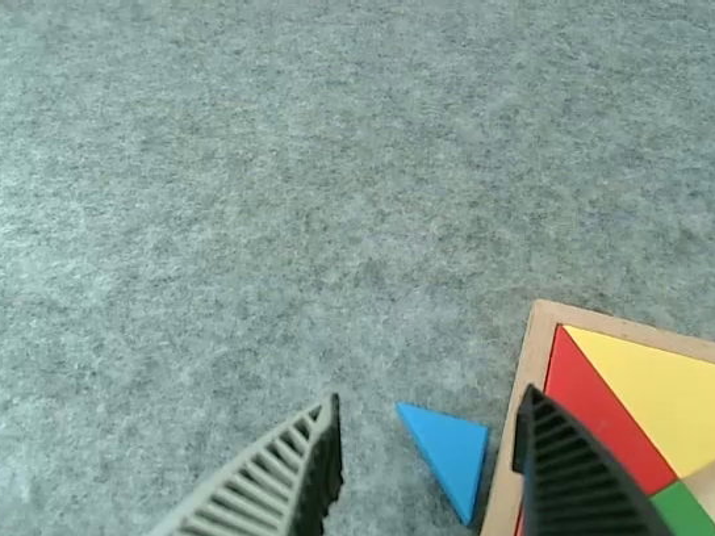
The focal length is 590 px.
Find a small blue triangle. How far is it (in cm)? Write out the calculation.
Position in the image: (451, 443)
Edge pixels: (430, 465), (486, 432)
Size in the image = √((486 − 430)² + (465 − 432)²) = 65 px
Actual size ≈ 2.3 cm
Distance from the camera = focal length × actual size / size in the image = 590 × 2.3 / 65 = 20.9 cm
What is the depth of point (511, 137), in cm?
29.6
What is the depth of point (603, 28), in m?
0.343
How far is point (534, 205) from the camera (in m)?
0.273
